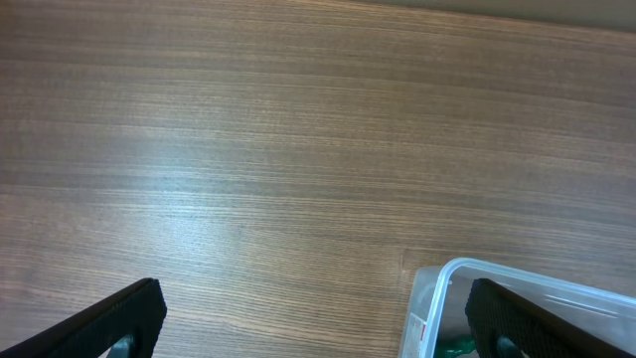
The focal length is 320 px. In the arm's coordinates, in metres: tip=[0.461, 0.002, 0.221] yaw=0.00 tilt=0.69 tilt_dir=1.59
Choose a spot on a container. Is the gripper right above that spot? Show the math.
Container: at (597, 309)
Where the gripper would land: (320, 268)
Gap right in the picture ≈ 0.271 m
Gap up in the picture ≈ -0.038 m
Picture right, in the arm's axes = (cos(yaw), sin(yaw)) = (cos(0.00), sin(0.00)) = (1.000, 0.000)
Picture up, in the arm's axes = (-sin(yaw), cos(yaw)) = (0.000, 1.000)
Move = gap right × picture right + gap up × picture up = 0.271 × (1.000, 0.000) + (-0.038) × (0.000, 1.000) = (0.271, -0.038) m
New position = tip + move = (0.461, 0.002) + (0.271, -0.038) = (0.732, -0.036) m
Distance to move = √(0.271² + (-0.038)²) = 0.274 m
Lined up (within 0.02 m)? 0.274 ≥ 0.02, so no
